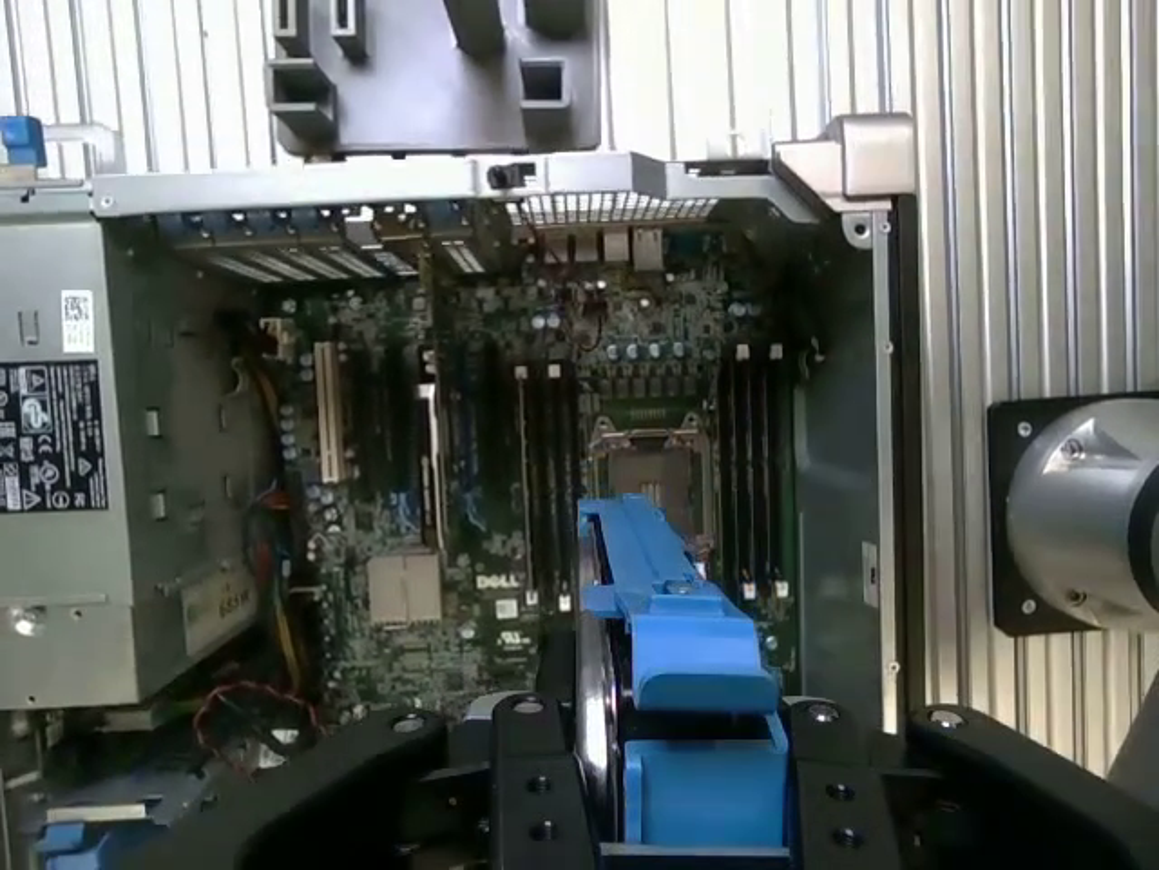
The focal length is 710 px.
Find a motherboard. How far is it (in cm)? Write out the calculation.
Location: (464, 399)
Opposite edges: (291, 486), (790, 451)
Size in the image = sqrt((790 - 291)^2 + (486 - 451)^2) = 500 px
Real size ≈ 31.6 cm
Depth = focal length * real size / size in the image = 710 * 31.6 / 500 = 44.9 cm
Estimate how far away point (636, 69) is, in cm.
45.4
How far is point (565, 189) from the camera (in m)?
0.29
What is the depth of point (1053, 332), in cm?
47.2
